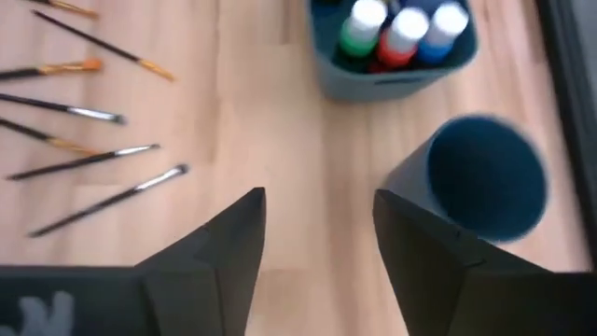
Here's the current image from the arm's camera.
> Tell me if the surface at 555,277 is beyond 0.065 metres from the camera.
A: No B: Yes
A
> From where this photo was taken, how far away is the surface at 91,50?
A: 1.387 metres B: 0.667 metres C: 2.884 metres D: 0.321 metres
D
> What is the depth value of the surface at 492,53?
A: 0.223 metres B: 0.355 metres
B
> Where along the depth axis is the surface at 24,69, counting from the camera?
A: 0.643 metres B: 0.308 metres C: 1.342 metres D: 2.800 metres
B
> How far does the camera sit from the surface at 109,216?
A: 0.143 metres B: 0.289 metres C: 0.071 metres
B
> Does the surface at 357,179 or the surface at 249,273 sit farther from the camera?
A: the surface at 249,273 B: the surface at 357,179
B
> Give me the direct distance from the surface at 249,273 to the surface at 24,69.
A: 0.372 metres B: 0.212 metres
A
